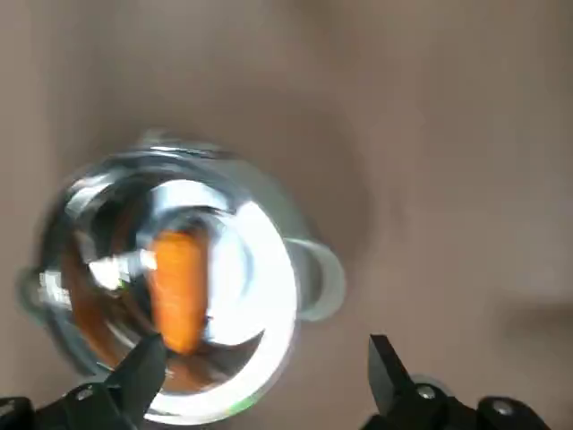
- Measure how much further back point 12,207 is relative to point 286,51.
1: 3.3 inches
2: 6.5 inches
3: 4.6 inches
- 1
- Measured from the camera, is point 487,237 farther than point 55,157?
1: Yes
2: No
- 2
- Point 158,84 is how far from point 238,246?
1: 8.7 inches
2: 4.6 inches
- 1
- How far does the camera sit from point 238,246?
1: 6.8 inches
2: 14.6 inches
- 2
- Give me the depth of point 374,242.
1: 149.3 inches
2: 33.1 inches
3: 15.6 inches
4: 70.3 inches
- 3
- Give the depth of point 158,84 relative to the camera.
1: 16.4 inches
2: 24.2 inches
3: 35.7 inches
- 1
